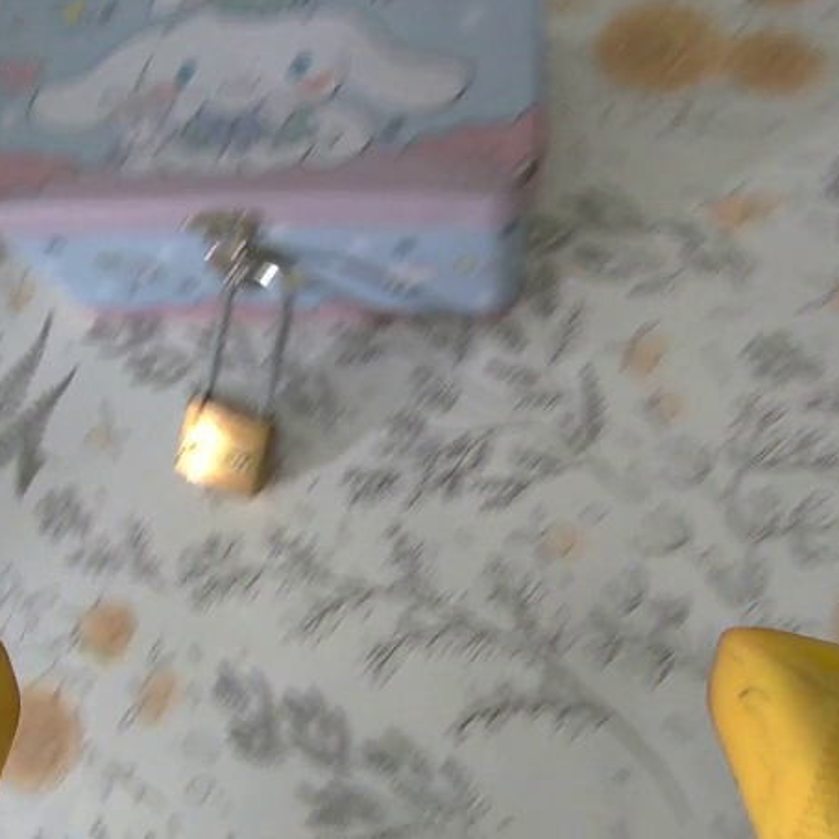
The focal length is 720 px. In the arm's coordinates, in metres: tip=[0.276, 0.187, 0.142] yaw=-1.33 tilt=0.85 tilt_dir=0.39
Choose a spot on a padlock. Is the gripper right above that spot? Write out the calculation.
Padlock: at (222, 448)
Going straight down, the gripper lands at: (435, 686)
Error right in the picture ≈ -0.062 m
Error up in the picture ≈ 0.072 m
Picture right, in the arm's axes = (cos(yaw), sin(yaw)) = (cos(-1.33), sin(-1.33)) = (0.238, -0.971)
Picture up, in the arm's axes = (-sin(yaw), cos(yaw)) = (0.971, 0.238)
Move = error right × picture right + error up × picture up = -0.062 × (0.238, -0.971) + 0.072 × (0.971, 0.238) = (0.055, 0.077) m
Target = tip + move = (0.276, 0.187) + (0.055, 0.077) = (0.331, 0.264) m
Length of the move = √(0.055² + 0.077²) = 0.095 m
Lined up (within 0.02 m)? 0.095 ≥ 0.02, so no
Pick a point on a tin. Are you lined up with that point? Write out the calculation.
Tin: at (257, 119)
Going straight down, the gripper lands at: (435, 686)
Error right in the picture ≈ -0.035 m
Error up in the picture ≈ 0.146 m
Picture right, in the arm's axes = (cos(yaw), sin(yaw)) = (cos(-1.33), sin(-1.33)) = (0.238, -0.971)
Picture up, in the arm's axes = (-sin(yaw), cos(yaw)) = (0.971, 0.238)
Move = error right × picture right + error up × picture up = -0.035 × (0.238, -0.971) + 0.146 × (0.971, 0.238) = (0.133, 0.069) m
Target = tip + move = (0.276, 0.187) + (0.133, 0.069) = (0.409, 0.256) m
Length of the move = √(0.133² + 0.069²) = 0.150 m
Lined up (within 0.02 m)? 0.150 ≥ 0.02, so no
